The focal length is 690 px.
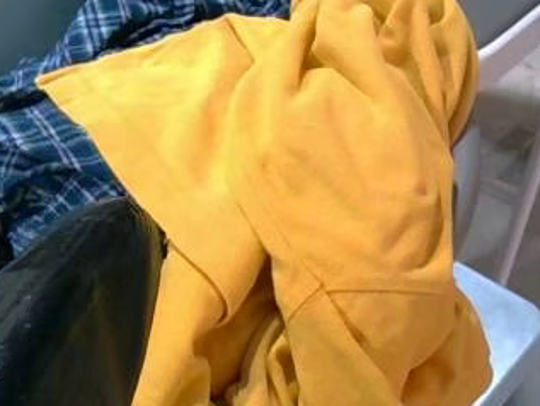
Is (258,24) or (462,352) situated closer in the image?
(462,352)

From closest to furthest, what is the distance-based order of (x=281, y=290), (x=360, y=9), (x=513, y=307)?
(x=281, y=290) < (x=360, y=9) < (x=513, y=307)

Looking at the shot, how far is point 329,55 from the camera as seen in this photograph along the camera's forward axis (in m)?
0.33

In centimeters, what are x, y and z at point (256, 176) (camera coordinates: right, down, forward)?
(-0.5, -1.1, 28.6)

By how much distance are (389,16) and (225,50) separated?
0.305ft

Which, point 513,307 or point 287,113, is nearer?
point 287,113

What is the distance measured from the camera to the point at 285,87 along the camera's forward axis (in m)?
0.31

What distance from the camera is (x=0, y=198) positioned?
1.131ft

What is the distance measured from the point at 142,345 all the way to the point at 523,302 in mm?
570

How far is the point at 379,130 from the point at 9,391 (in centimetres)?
24.1

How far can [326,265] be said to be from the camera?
10.46 inches

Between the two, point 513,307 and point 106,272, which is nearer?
point 106,272

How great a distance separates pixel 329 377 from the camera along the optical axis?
253 millimetres

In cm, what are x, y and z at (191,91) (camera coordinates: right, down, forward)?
(-3.8, -5.6, 36.0)

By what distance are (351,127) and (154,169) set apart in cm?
8.9

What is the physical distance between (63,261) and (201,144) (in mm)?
243

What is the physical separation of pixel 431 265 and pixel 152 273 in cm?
18.7

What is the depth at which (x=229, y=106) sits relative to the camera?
1.096 ft

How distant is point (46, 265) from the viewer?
0.265 feet

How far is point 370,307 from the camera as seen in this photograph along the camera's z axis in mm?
261

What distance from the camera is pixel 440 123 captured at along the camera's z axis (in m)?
0.32

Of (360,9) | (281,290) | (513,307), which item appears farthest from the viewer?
(513,307)

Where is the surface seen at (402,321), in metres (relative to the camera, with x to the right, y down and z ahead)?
(0.051, 0.046, 0.265)
